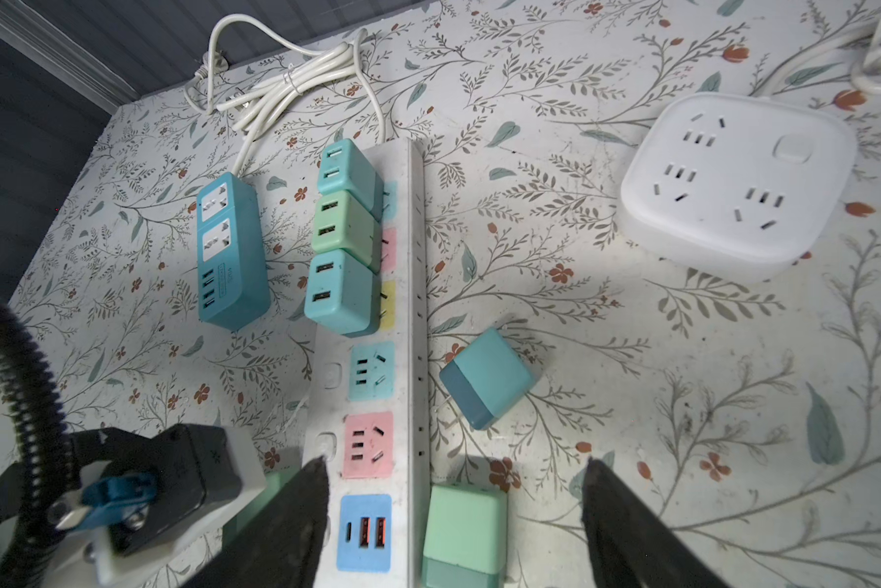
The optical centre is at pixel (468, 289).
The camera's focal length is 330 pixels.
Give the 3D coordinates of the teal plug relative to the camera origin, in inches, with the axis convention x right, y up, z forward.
(0.7, -1.9, 7.8)
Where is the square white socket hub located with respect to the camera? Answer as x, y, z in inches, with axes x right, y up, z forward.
(6.2, 2.2, 7.3)
